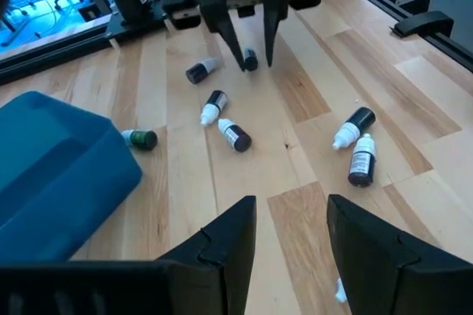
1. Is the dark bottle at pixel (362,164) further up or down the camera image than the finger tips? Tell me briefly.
In the camera image, the dark bottle at pixel (362,164) appears further up.
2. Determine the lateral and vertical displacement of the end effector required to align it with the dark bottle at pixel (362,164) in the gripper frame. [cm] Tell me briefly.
It's 6.2 cm to the right and 2.2 cm down.
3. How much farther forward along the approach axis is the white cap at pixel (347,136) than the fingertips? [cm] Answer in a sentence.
Looking down the gripper's axis, the fingertips are behind the white cap at pixel (347,136) by 14.0 cm.
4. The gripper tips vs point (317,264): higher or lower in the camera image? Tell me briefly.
The gripper tips are higher in the camera image.
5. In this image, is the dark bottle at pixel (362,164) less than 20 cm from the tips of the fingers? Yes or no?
Yes
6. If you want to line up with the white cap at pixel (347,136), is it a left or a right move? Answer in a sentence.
In the photo, the white cap at pixel (347,136) is found to the right of the gripper.
